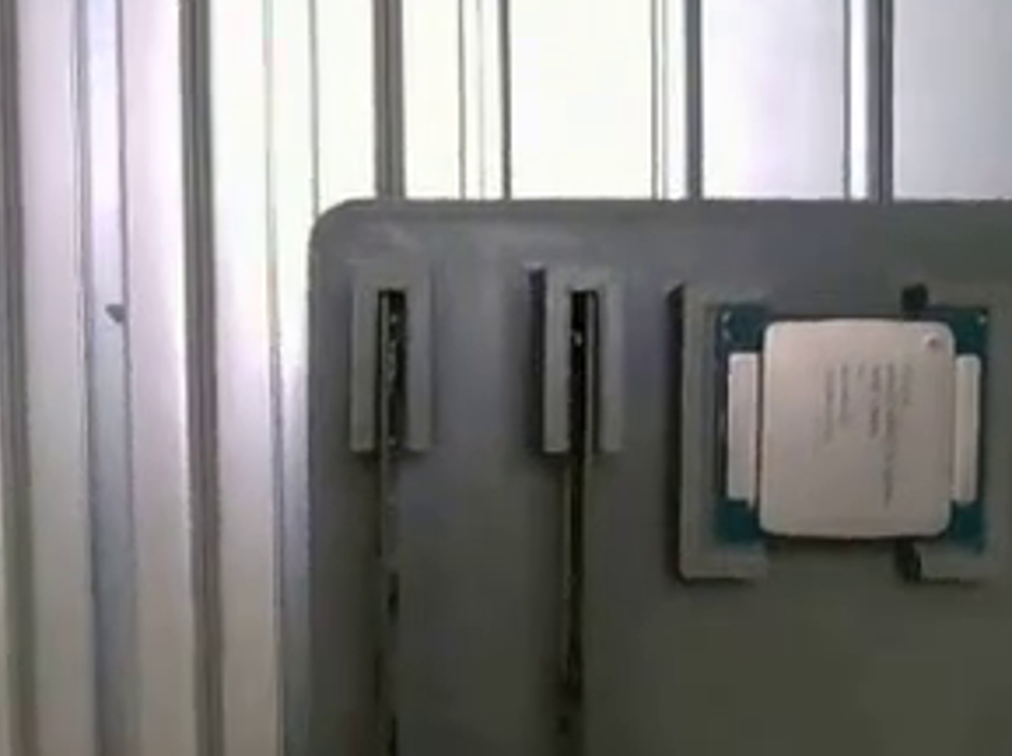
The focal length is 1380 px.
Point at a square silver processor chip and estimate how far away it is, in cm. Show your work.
Location: (852, 393)
Endpoints: (857, 320), (857, 537)
Apparent size = 537 - 320 = 217 px
Real size: about 4.2 cm
Distance = focal length * real size / apparent size = 1380 * 4.2 / 217 = 26.7 cm
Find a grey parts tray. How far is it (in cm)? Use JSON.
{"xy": [828, 736], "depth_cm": 28.3}
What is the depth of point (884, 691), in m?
0.28
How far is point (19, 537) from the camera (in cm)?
29.5
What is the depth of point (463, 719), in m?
0.28
